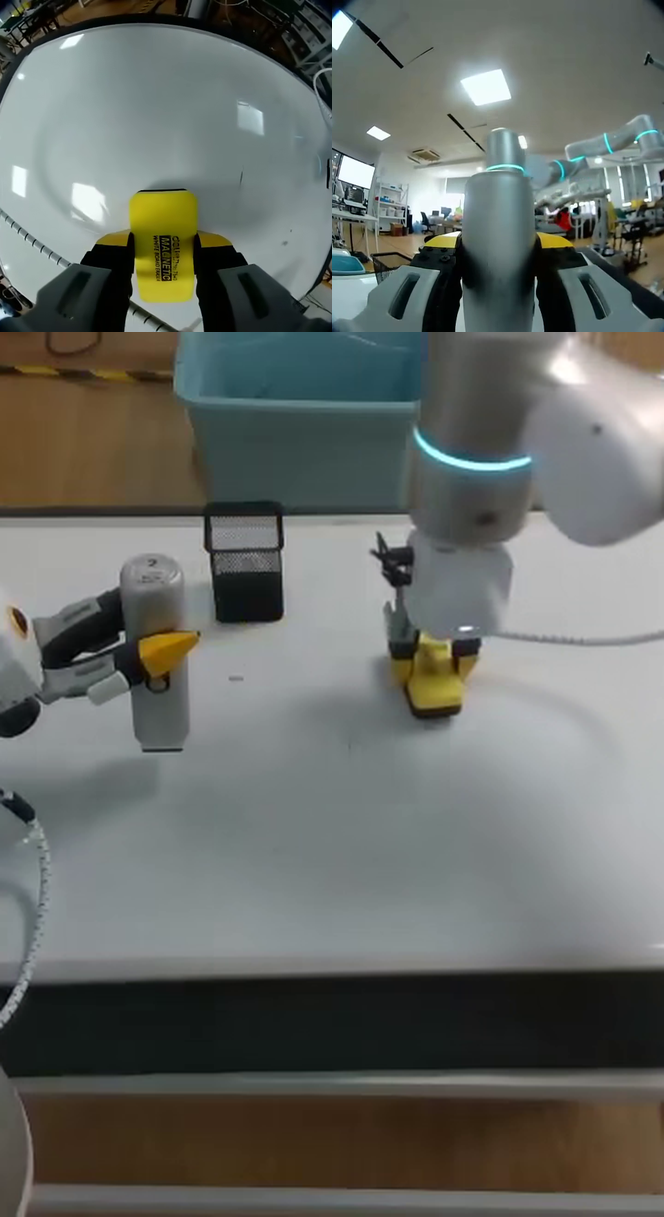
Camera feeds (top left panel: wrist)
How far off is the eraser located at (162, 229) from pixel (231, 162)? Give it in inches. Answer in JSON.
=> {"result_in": 4.0}
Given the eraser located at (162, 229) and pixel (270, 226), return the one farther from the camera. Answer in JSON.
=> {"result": "pixel (270, 226)"}
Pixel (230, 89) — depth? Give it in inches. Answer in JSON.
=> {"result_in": 6.1}
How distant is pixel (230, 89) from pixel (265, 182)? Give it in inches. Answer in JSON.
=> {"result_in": 4.8}
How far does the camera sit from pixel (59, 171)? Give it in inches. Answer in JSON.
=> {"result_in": 5.2}
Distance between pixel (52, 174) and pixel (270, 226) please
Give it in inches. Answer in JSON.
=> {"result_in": 10.9}
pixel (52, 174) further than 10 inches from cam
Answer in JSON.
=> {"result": false}
